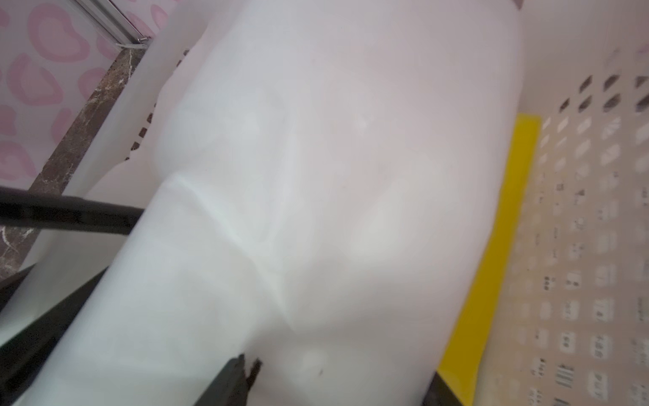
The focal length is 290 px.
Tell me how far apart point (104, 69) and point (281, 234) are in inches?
22.78

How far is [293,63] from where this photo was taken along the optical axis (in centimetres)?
8.8

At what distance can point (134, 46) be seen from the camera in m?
0.45

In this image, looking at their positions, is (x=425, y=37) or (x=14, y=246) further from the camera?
(x=14, y=246)

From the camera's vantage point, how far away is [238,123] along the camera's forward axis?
8.8 centimetres

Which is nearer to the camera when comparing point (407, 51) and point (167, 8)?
point (407, 51)

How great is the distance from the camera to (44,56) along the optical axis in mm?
415

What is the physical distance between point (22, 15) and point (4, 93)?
102 mm

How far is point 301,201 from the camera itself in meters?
0.08

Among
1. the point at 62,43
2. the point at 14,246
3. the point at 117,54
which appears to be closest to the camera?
the point at 14,246

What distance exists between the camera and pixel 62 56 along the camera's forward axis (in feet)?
1.41

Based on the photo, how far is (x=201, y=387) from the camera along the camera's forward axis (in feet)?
0.25

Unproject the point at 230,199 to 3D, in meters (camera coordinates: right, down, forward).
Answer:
(-0.028, -0.001, 0.085)

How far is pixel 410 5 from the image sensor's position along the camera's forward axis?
8.9cm

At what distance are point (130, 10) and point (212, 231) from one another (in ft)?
1.70

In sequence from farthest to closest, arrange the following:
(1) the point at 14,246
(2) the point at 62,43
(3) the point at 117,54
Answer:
(3) the point at 117,54, (2) the point at 62,43, (1) the point at 14,246

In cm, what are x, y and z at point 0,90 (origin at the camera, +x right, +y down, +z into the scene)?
(-44.6, -14.4, 38.7)

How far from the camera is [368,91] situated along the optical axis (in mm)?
84

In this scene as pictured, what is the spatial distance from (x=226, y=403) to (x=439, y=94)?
0.307ft

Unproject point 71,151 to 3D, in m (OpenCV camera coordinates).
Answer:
(-0.357, -0.067, 0.396)

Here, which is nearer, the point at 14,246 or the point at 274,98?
the point at 274,98

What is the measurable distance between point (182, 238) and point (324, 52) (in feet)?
0.22
